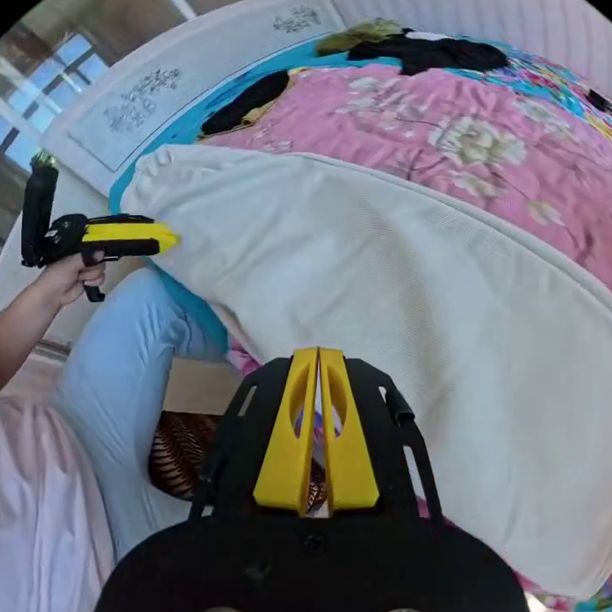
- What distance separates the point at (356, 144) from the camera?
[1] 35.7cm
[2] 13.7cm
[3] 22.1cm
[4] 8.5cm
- 1
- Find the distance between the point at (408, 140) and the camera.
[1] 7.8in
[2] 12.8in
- 2
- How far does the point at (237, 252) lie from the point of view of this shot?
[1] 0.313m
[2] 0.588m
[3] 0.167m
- 1
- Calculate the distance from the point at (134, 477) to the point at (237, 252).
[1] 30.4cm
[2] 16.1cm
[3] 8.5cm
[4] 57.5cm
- 1
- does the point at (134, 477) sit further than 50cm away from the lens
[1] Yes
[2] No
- 2
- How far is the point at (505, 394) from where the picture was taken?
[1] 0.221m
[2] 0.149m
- 2
